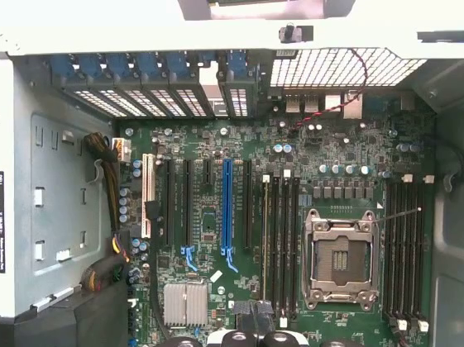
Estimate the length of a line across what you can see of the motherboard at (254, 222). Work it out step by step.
Actual size ≈ 31.8 cm
Edge pixels: (121, 218), (432, 229)
Size in the image = √((432 − 121)² + (229 − 218)²) = 311 px
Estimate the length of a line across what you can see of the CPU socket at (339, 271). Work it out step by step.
Actual size ≈ 8.3 cm
Edge pixels: (339, 302), (341, 220)
Size in the image = √((341 − 339)² + (302 − 220)²) = 82 px
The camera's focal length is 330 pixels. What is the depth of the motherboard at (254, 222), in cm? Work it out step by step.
Distance = focal length × actual size / size in the image = 330 × 31.8 / 311 = 33.7 cm
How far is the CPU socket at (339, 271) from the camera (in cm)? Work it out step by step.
Distance = focal length × actual size / size in the image = 330 × 8.3 / 82 = 33.4 cm
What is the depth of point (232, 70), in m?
0.219
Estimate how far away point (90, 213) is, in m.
0.303
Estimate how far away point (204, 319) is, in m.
0.336
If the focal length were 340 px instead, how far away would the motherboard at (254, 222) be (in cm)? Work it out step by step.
Distance = focal length × actual size / size in the image = 340 × 31.8 / 311 = 34.8 cm
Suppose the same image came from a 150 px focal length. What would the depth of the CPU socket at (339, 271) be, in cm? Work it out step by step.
Distance = focal length × actual size / size in the image = 150 × 8.3 / 82 = 15.2 cm
